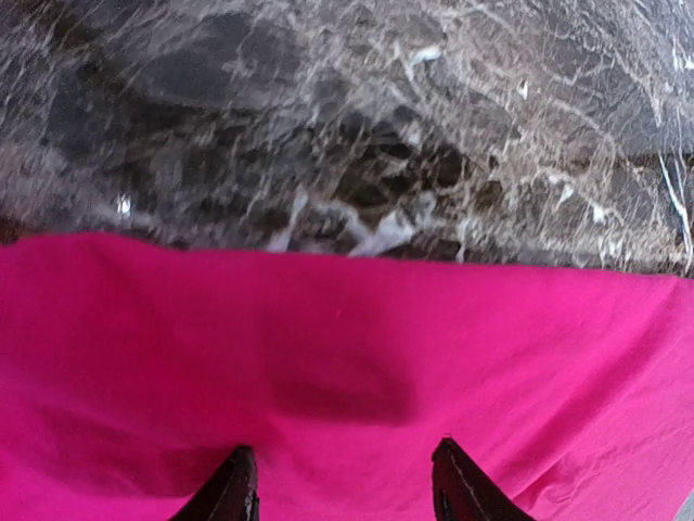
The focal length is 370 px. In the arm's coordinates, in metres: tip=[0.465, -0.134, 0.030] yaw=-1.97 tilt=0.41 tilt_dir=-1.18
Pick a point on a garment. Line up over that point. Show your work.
Garment: pixel (150, 358)
Where the gripper would land: (335, 439)
Gap right in the image ≈ -0.050 m
Gap up in the image ≈ 0.030 m
Image right, in the arm's axes = (cos(yaw), sin(yaw)) = (cos(-1.97), sin(-1.97)) = (-0.389, -0.921)
Image up, in the arm's axes = (-sin(yaw), cos(yaw)) = (0.921, -0.389)
Move = gap right × image right + gap up × image up = -0.050 × (-0.389, -0.921) + 0.030 × (0.921, -0.389) = (0.047, 0.034) m
Target = tip + move = (0.465, -0.134) + (0.047, 0.034) = (0.512, -0.100) m
Length of the move = √(0.047² + 0.034²) = 0.058 m
Lined up to begin with (within 0.02 m)? 0.058 ≥ 0.02, so no
